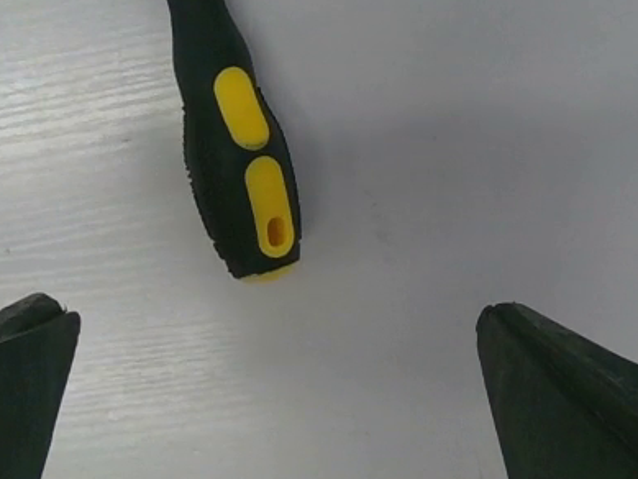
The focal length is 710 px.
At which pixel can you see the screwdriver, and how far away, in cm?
[233, 148], 19.0cm
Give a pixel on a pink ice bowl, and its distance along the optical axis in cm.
This image doesn't seem to have a pink ice bowl in it.
